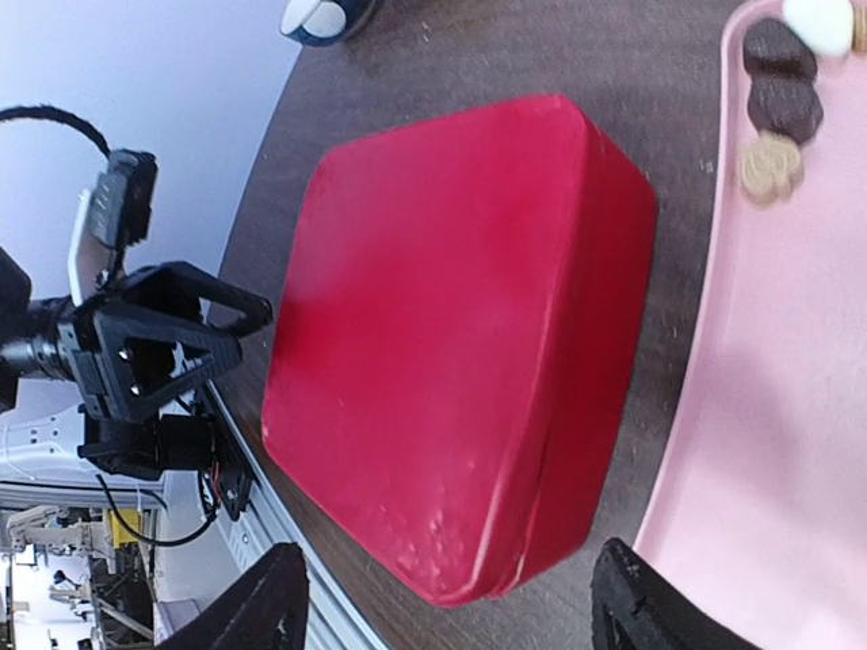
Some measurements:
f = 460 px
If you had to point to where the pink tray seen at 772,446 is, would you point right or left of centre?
right
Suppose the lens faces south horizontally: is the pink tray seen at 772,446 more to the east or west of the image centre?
west
